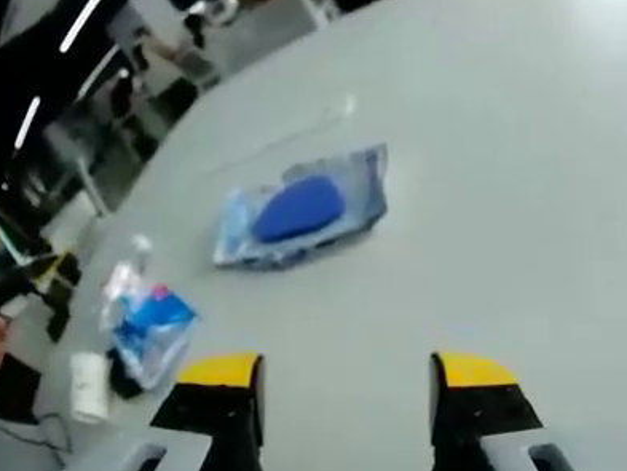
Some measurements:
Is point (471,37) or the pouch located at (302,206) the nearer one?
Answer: The pouch located at (302,206).
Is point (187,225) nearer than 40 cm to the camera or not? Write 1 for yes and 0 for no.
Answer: 0
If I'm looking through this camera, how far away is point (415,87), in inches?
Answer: 15.3 in.
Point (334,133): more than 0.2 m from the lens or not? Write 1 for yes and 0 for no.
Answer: 1
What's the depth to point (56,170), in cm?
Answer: 391.4 cm.
